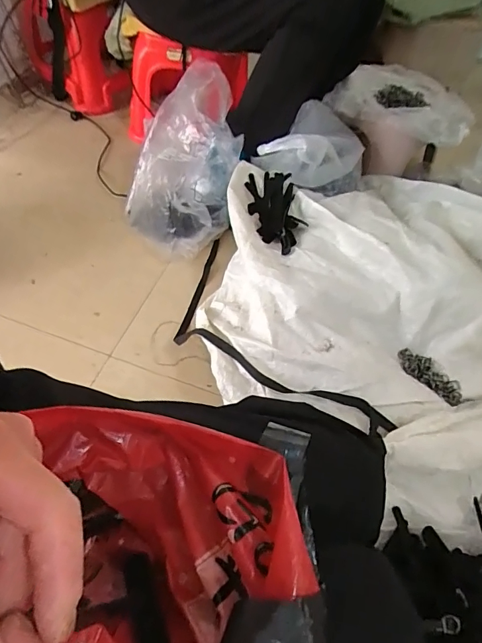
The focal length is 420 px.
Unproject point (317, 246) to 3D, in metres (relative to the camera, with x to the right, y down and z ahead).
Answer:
(0.135, -0.132, 0.749)

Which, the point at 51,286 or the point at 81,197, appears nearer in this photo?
the point at 51,286

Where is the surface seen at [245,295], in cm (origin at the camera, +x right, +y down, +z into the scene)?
(0.7, -4.3, 71.1)

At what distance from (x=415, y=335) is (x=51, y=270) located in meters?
0.746

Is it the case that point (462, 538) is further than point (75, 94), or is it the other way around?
point (75, 94)

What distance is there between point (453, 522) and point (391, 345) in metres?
0.263

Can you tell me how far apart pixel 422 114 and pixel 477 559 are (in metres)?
0.885

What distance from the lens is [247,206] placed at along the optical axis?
2.503ft

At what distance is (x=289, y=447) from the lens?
256 mm

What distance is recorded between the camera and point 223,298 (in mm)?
743

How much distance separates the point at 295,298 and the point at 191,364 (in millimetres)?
250

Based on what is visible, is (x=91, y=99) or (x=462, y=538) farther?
(x=91, y=99)

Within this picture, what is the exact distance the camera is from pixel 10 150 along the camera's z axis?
110.8 centimetres

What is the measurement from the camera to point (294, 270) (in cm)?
70.0

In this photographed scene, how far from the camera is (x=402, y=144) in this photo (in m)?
1.006

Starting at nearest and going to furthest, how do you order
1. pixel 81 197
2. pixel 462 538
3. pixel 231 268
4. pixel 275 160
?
pixel 462 538 → pixel 231 268 → pixel 275 160 → pixel 81 197

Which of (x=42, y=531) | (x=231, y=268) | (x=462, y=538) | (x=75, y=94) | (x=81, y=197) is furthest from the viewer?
(x=75, y=94)

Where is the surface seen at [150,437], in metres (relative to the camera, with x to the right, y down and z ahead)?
(-0.060, 0.077, 0.281)

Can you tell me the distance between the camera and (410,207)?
0.816 m

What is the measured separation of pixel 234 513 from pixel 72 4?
1.261 metres

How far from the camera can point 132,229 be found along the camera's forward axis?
970 millimetres

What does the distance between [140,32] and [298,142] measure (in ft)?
1.683

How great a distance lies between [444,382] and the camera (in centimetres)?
64.9
